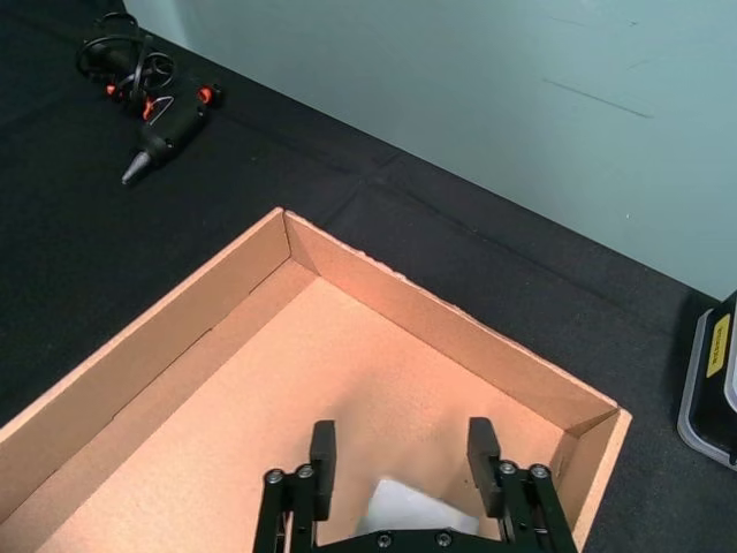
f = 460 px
Prompt: Estimate, in the real 3D scene, the distance from the pale grey angle iron @ column 407, row 507 to pixel column 464, row 25.
(a) 0.284 m (b) 0.544 m (c) 0.149 m (d) 0.078 m
Response: b

Prompt: is the pale grey angle iron @ column 407, row 507 closer than 0.3 m to the camera
(a) No (b) Yes
Response: b

Prompt: Can you estimate how far pixel column 268, row 468 is from pixel column 60, row 135?
(a) 0.643 m (b) 0.150 m (c) 0.311 m
Response: c

Prompt: Which one is less deep in the scene, pixel column 464, row 25 or pixel column 268, row 468?
(a) pixel column 464, row 25 (b) pixel column 268, row 468
Response: b

Prompt: I'd like the distance from the camera to pixel column 104, row 430.
(a) 0.366 m (b) 0.215 m (c) 0.074 m (d) 0.126 m
Response: b

Prompt: Looking at this photo, what's the depth of pixel column 60, row 135?
(a) 0.188 m (b) 0.349 m
Response: b

Prompt: how far away is pixel column 487, row 471 from the camera in this shot
(a) 0.140 m (b) 0.075 m
Response: a

